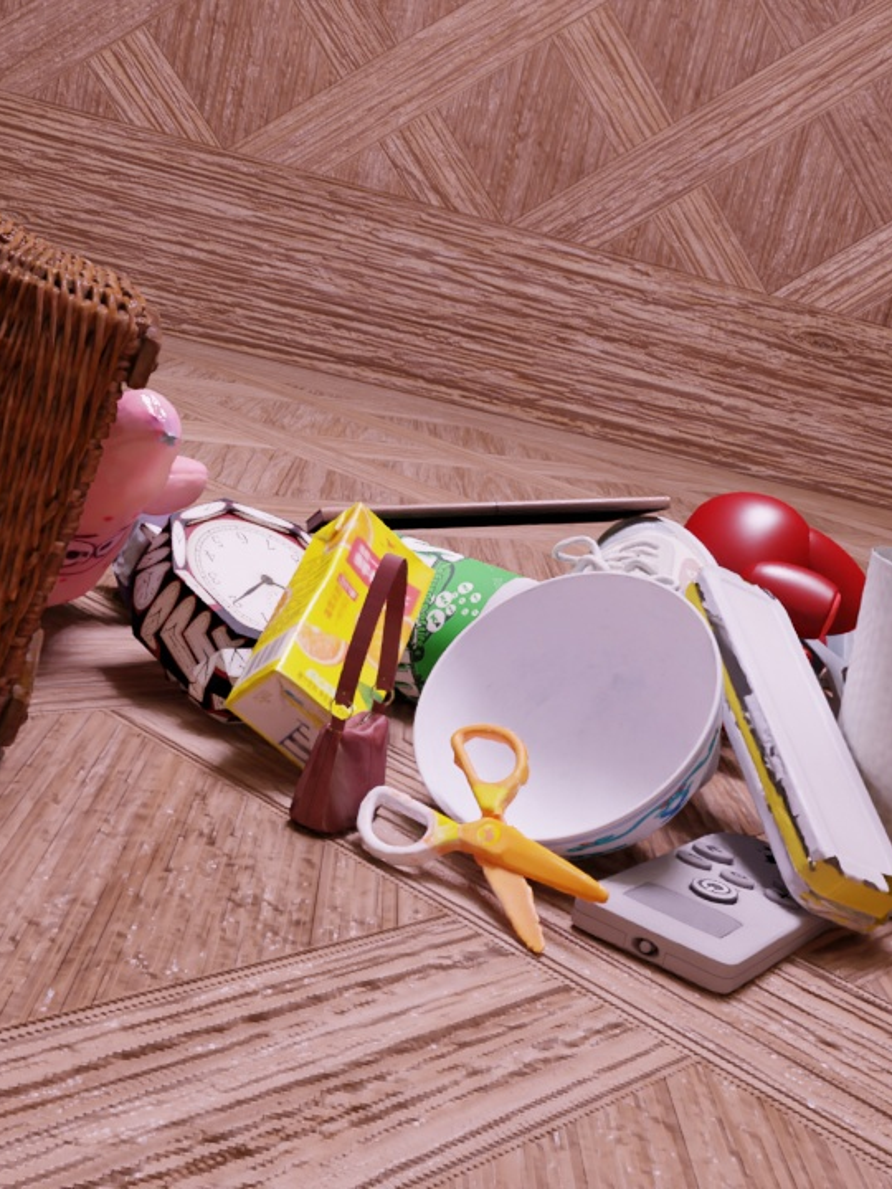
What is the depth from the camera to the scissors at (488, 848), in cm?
61.6
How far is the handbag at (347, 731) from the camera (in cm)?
65.0
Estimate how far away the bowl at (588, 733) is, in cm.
69.9
